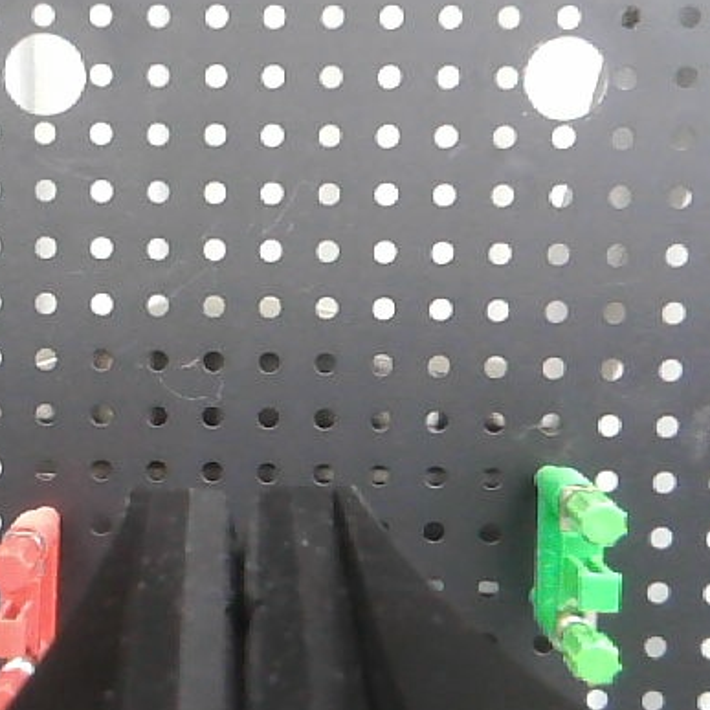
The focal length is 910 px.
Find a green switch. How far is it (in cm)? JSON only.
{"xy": [575, 571], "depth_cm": 23.2}
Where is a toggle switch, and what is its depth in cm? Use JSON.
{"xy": [22, 606], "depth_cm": 24.2}
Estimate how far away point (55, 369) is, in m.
0.264
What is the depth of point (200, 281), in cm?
26.1
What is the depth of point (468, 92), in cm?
25.7
